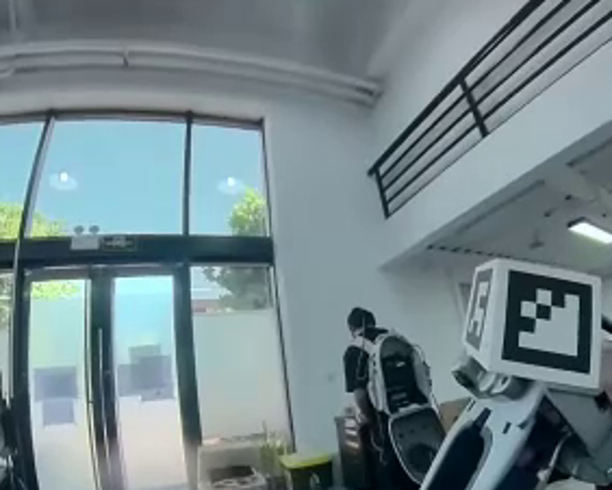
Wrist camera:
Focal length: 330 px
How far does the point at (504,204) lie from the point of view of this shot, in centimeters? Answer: 354.4
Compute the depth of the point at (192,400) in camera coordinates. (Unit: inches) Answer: 125.1
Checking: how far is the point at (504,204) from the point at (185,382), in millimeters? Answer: 4163
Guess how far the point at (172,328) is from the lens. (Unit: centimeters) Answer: 345.6
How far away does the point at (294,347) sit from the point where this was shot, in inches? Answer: 143.8
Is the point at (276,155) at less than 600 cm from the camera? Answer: yes
